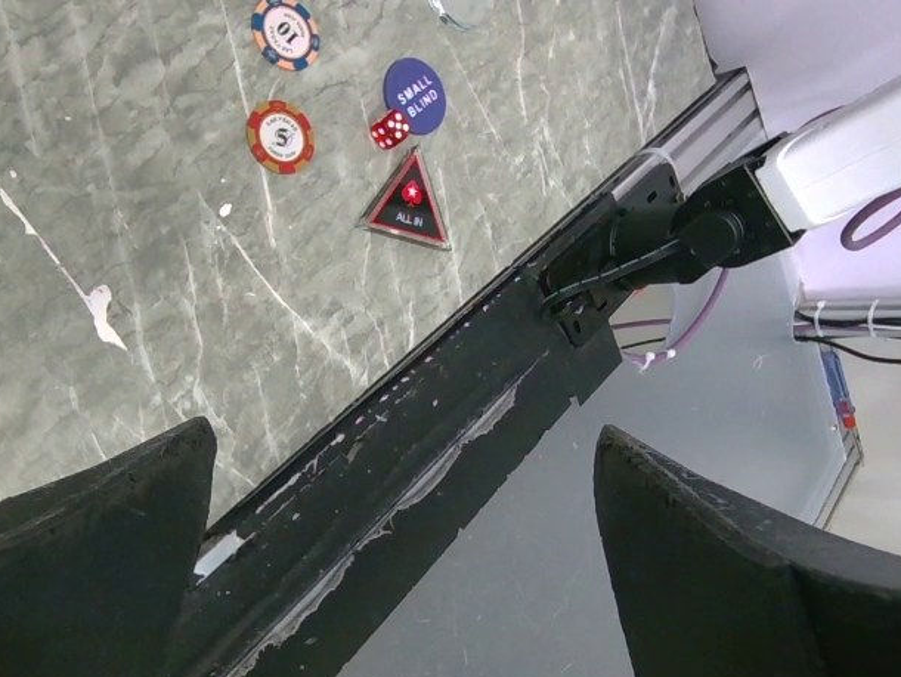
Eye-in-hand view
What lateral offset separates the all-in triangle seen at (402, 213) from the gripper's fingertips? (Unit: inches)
0.5in left
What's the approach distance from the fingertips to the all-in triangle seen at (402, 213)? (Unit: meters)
0.244m
